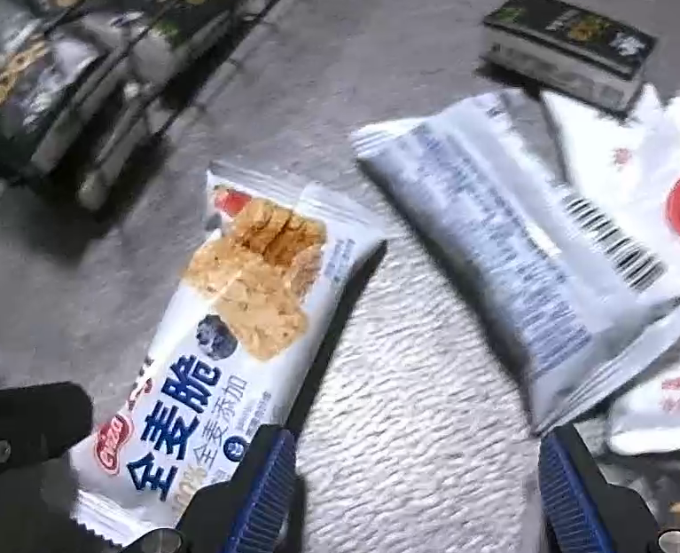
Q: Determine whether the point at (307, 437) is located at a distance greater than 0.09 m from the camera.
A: yes
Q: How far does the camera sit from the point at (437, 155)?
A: ~0.145 m
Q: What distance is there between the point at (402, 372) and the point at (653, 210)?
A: ~0.082 m
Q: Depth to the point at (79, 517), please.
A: ~0.125 m
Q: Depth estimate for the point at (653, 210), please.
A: ~0.129 m
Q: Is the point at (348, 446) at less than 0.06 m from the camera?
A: no
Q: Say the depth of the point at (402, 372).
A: ~0.143 m
